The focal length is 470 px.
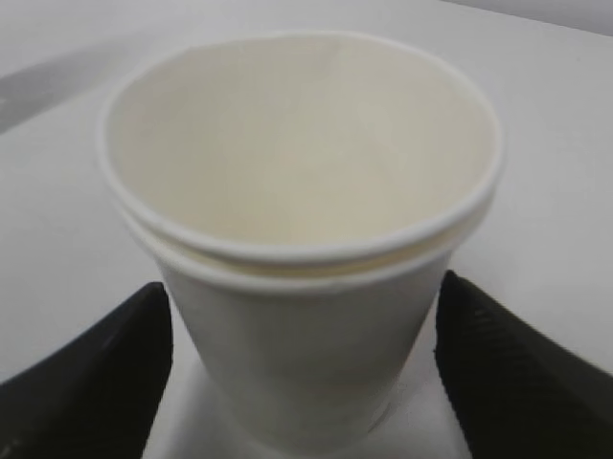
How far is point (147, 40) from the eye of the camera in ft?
1.11

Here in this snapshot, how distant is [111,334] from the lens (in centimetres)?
8.8

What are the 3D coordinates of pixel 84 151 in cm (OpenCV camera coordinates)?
(-11.3, -3.1, 23.9)

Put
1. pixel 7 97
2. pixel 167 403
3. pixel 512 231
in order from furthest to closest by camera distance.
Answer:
pixel 7 97 > pixel 512 231 > pixel 167 403

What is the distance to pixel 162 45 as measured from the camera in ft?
1.10

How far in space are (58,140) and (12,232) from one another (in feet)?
0.22

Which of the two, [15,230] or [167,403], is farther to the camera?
[15,230]

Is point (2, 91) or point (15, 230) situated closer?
point (15, 230)

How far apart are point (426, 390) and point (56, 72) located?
11.48 inches

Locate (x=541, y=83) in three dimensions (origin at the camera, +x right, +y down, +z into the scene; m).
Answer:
(0.143, -0.079, 0.290)

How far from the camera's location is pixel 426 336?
157 millimetres

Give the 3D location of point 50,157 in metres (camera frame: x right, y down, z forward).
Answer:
(-0.128, -0.027, 0.235)

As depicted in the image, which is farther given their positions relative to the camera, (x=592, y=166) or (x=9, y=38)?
(x=9, y=38)

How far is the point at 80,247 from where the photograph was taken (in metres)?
0.19

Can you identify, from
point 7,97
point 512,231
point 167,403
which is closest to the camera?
point 167,403

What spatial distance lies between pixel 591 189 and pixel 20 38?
377 mm

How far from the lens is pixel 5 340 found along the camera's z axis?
15.9 centimetres

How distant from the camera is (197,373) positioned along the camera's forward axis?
14.8cm

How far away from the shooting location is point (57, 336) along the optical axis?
160mm

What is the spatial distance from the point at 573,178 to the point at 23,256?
0.793ft

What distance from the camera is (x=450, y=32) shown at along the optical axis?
0.35 metres

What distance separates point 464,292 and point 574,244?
114mm
